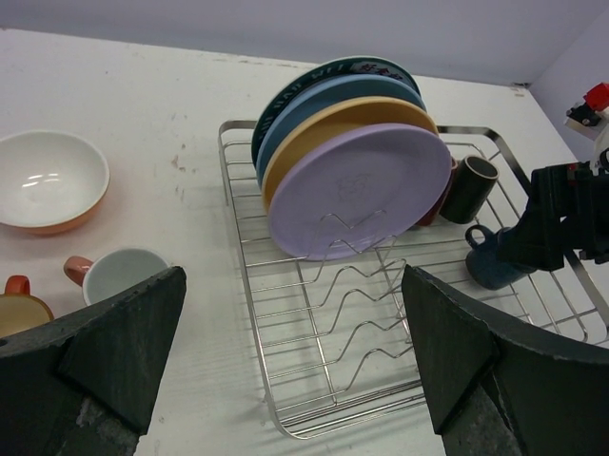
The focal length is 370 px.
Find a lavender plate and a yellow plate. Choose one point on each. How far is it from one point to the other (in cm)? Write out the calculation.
Lavender plate: pixel (363, 187), depth: about 39.1 cm
Yellow plate: pixel (345, 116), depth: about 32.3 cm
Gap in the image plane: about 5.9 cm
Depth gap = 39.1 - 32.3 = 6.8 cm
Distance = sqrt(gap in the image plane^2 + depth gap^2) = sqrt(5.9^2 + 6.8^2) = 9.0 cm
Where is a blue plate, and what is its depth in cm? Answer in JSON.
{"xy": [339, 89], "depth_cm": 33.3}
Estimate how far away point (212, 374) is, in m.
0.363
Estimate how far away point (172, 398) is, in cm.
34.3
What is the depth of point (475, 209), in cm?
50.6
